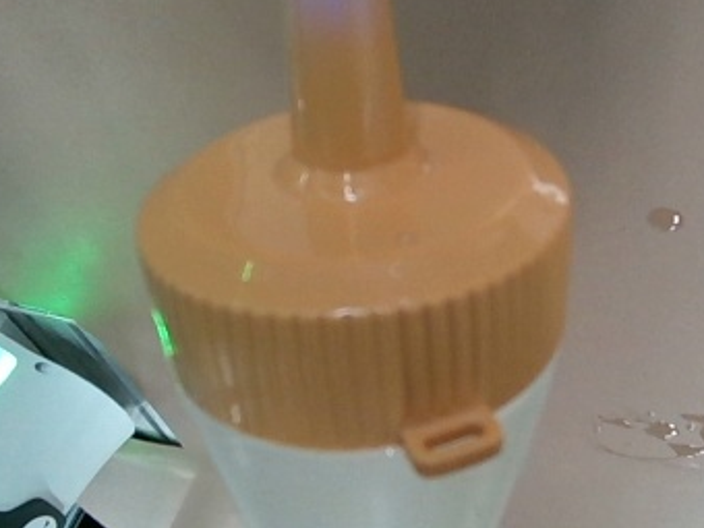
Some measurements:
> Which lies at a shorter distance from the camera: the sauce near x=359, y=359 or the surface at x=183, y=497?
the sauce near x=359, y=359
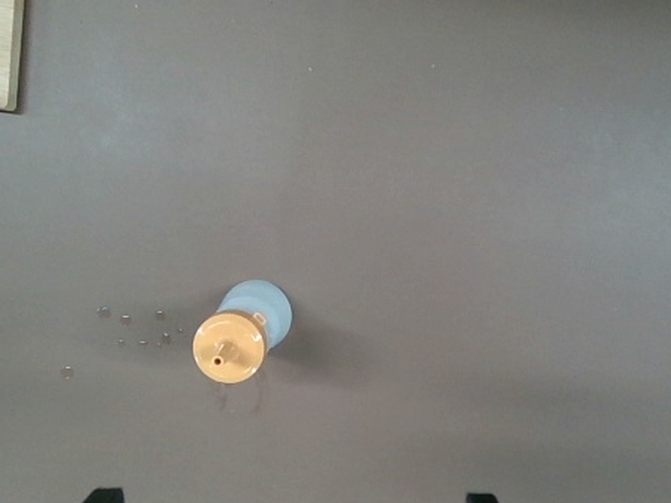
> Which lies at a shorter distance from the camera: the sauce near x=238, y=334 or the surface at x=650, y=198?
the sauce near x=238, y=334
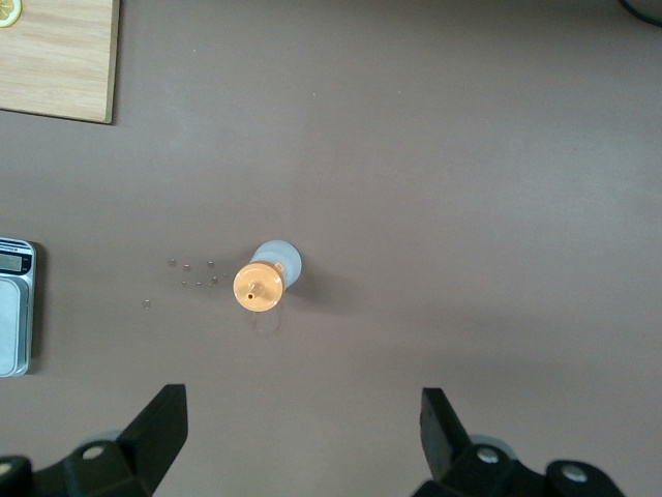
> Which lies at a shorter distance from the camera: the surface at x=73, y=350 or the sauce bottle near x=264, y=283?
the sauce bottle near x=264, y=283
